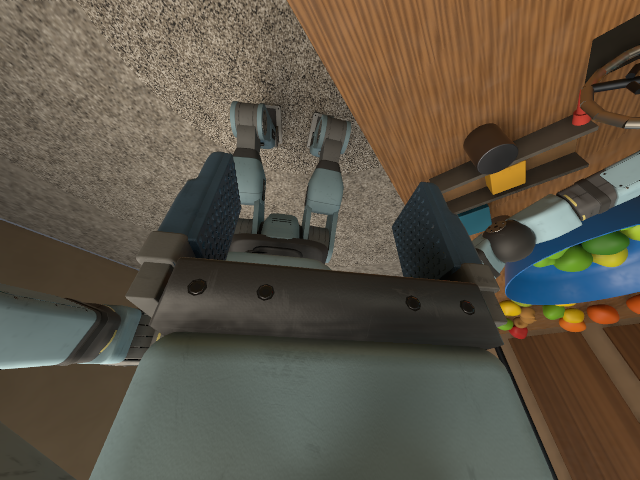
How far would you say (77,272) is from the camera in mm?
2403

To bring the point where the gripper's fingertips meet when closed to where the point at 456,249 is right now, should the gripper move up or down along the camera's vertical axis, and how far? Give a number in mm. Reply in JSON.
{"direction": "down", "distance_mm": 29}

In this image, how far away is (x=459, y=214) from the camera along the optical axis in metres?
0.759

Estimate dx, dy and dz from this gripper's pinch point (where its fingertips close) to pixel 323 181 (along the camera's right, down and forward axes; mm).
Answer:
(11, -197, 737)

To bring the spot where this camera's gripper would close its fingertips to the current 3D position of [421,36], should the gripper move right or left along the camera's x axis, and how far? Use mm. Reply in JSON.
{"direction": "right", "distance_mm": 195}

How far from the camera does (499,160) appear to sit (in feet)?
1.820

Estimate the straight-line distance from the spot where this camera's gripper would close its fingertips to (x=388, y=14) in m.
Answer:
0.503

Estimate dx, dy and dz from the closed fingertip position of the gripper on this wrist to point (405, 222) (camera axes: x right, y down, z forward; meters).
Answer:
(0.046, 0.015, 0.001)

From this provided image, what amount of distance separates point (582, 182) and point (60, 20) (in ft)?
6.534

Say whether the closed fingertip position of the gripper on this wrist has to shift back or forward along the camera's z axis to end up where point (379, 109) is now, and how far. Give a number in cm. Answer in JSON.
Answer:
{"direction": "forward", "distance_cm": 42.4}

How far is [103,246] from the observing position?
2442mm

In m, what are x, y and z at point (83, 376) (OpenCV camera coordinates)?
(-2.269, 1.310, 2.190)

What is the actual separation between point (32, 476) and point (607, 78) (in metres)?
0.941

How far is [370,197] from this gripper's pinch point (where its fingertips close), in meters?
1.794

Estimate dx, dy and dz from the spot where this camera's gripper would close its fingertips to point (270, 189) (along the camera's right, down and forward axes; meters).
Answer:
(-0.391, -0.371, 1.661)

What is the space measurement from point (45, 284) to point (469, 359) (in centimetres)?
344.6

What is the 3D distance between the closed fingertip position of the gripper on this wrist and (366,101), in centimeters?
52.1

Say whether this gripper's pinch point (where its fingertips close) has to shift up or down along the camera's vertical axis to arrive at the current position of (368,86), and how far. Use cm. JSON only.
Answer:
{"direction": "up", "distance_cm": 32.1}

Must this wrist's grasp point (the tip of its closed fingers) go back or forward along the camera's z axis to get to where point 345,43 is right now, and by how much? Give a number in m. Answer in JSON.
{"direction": "forward", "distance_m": 0.326}

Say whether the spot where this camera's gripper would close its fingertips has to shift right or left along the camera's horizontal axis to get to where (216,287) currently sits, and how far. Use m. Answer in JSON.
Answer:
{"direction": "left", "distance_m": 0.030}
